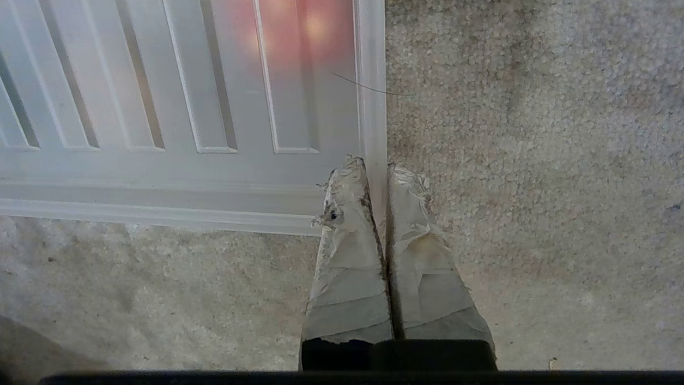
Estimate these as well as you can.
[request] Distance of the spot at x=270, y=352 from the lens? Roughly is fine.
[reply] 32 centimeters
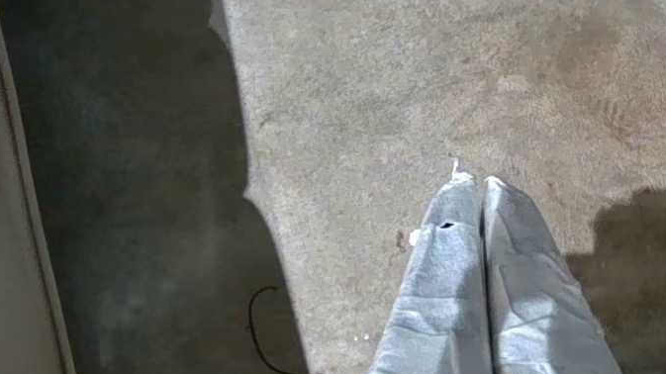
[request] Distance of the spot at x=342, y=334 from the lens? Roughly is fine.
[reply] 58 centimeters
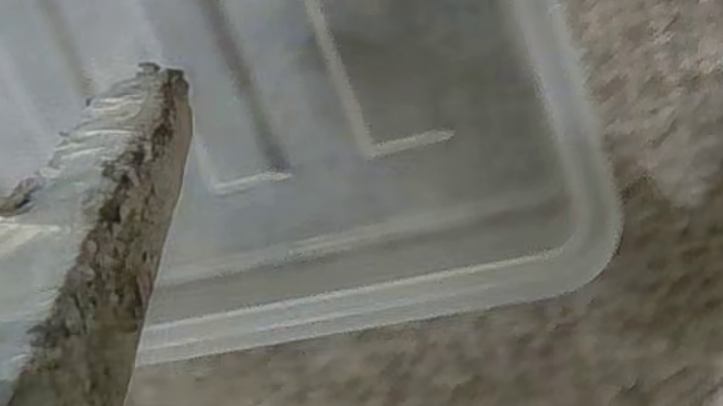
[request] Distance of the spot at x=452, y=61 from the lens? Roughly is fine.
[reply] 15 centimeters
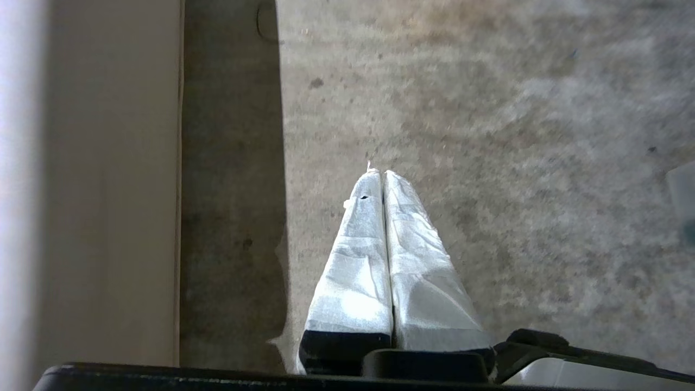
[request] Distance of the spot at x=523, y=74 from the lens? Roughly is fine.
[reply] 73 centimeters
